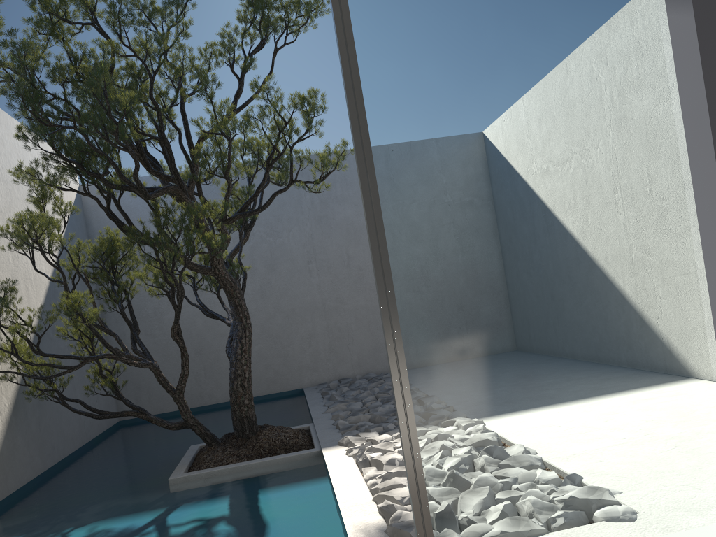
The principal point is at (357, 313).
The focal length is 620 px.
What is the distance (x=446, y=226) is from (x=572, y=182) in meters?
0.37

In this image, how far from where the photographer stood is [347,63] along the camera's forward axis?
1566mm

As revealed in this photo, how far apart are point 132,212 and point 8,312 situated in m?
3.82

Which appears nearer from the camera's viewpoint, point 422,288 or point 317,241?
point 422,288

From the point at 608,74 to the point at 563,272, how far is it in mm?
550

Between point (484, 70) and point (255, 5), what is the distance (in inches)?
104

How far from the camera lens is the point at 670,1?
1.65 metres

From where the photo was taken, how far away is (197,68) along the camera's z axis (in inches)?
155

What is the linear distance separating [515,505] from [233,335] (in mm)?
3134

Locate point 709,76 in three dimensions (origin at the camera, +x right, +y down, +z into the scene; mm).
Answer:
(897, -604, 1578)

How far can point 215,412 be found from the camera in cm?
695

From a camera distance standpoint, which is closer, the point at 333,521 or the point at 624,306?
the point at 624,306

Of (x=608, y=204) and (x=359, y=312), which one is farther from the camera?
(x=359, y=312)

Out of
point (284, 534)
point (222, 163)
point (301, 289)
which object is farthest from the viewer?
point (301, 289)

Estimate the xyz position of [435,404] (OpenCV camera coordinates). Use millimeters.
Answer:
(201, 237, 1609)

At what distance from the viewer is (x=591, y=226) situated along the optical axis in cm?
166

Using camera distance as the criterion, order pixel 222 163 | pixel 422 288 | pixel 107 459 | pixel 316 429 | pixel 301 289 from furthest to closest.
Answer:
1. pixel 301 289
2. pixel 107 459
3. pixel 316 429
4. pixel 222 163
5. pixel 422 288

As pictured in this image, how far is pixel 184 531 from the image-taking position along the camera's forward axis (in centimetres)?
304

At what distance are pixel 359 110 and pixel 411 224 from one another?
1.04ft

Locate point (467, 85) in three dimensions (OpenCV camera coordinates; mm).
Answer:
(286, -596, 1618)

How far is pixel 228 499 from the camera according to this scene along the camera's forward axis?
3.46 m

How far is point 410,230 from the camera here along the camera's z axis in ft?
5.25

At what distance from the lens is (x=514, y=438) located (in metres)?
1.64
